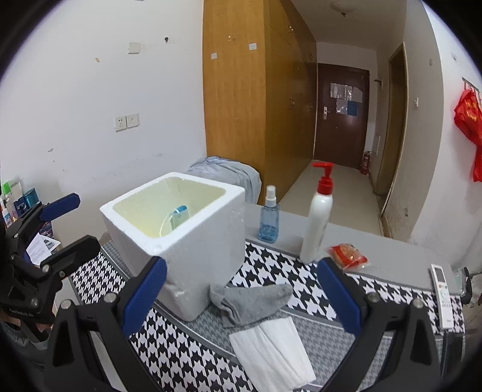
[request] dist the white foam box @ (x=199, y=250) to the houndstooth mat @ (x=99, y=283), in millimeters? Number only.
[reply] 285
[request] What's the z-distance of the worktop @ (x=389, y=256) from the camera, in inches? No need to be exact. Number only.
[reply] 13
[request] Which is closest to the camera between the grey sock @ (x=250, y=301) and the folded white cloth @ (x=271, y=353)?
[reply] folded white cloth
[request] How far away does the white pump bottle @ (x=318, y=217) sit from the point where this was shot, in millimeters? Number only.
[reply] 293
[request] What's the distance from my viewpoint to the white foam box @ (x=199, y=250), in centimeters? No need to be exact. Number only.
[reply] 21
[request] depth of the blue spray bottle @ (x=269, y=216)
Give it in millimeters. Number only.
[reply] 382
